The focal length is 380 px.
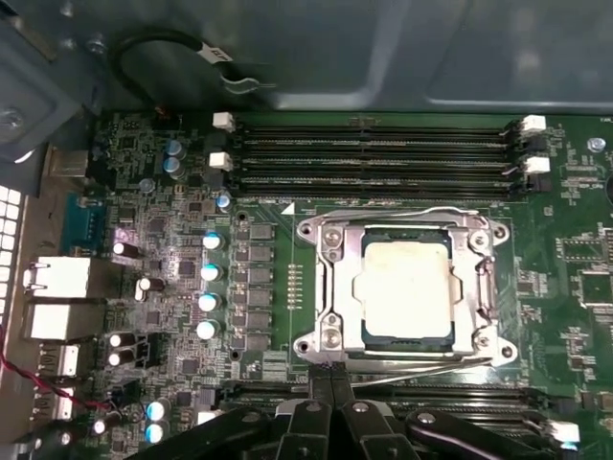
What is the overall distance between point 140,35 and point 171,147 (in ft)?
0.186

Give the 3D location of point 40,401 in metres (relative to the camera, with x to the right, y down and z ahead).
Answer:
(-0.113, 0.072, 0.161)

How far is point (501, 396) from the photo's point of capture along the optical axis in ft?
0.553

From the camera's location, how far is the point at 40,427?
0.162 metres

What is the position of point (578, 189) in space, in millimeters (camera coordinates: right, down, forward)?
(136, -22, 187)

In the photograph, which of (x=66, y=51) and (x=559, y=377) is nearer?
(x=66, y=51)

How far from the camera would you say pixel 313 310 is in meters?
0.179

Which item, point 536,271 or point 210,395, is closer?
point 210,395

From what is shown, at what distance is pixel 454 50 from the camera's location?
0.151m

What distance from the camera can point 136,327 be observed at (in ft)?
0.593

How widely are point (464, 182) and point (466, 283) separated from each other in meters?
0.050

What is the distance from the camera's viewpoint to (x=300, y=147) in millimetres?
191

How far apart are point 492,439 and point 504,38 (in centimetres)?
13.8

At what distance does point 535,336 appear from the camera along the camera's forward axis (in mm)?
176

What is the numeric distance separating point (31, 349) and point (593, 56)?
26.2 cm

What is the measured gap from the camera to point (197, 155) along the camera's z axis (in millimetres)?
195

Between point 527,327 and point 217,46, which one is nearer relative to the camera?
point 217,46
